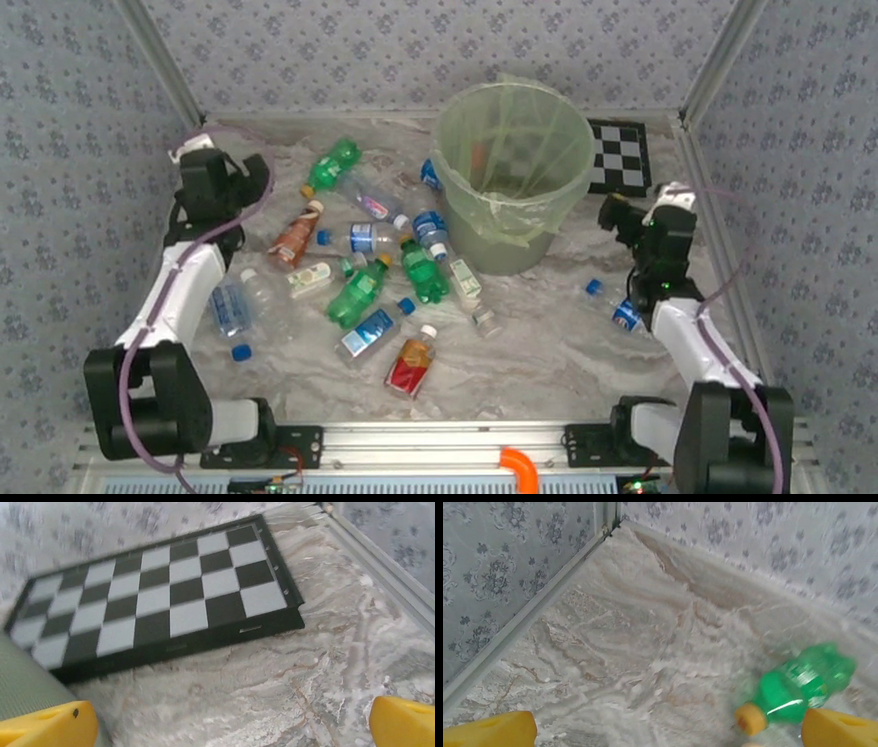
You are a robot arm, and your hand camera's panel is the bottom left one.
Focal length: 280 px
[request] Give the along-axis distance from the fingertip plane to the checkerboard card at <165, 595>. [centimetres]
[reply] 22.9
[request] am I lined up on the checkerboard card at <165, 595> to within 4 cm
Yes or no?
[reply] No.
